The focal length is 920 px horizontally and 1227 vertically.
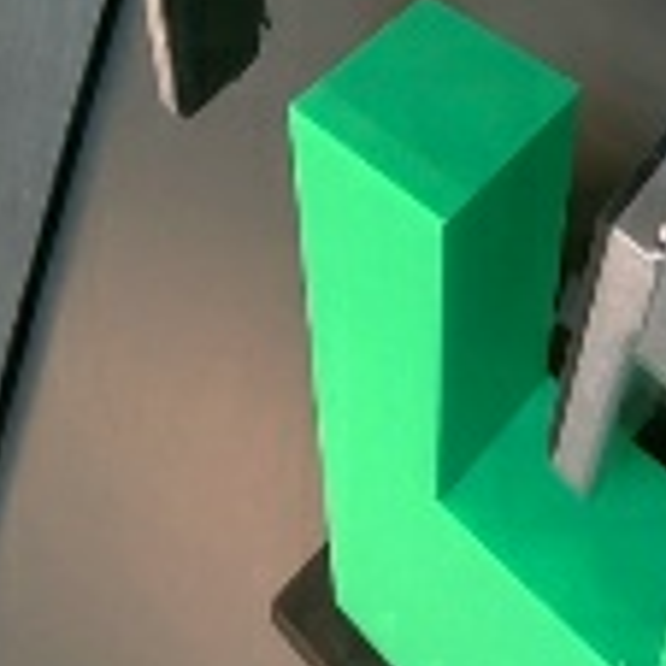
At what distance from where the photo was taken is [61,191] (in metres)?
0.318

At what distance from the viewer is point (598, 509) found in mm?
149

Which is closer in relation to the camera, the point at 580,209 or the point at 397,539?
the point at 397,539

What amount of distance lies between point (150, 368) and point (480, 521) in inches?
6.41

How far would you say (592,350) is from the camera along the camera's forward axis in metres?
0.127

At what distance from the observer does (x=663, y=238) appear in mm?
109

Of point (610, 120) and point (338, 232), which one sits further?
point (610, 120)

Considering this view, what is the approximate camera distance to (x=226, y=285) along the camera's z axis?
10.67 inches

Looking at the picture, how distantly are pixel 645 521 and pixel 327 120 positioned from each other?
7.0cm

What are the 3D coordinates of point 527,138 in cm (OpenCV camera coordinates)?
(2.7, -2.0, 12.9)

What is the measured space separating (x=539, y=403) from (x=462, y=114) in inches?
1.90

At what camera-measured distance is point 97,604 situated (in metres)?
0.301

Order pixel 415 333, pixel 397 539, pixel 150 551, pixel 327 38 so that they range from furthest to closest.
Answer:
pixel 150 551, pixel 327 38, pixel 397 539, pixel 415 333

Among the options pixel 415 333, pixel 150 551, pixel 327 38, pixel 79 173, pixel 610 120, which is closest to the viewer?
pixel 415 333

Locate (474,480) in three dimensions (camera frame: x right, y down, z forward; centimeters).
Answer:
(2.4, 1.9, 15.4)

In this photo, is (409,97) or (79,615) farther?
(79,615)

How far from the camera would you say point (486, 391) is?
149 millimetres

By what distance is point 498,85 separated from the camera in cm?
13.6

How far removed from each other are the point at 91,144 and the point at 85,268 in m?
0.031

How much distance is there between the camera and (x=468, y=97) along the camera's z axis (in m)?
0.135

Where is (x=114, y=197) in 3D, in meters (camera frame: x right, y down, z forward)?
(-0.071, -0.033, 0.302)

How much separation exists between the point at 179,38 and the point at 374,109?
37mm

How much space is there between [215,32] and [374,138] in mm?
39
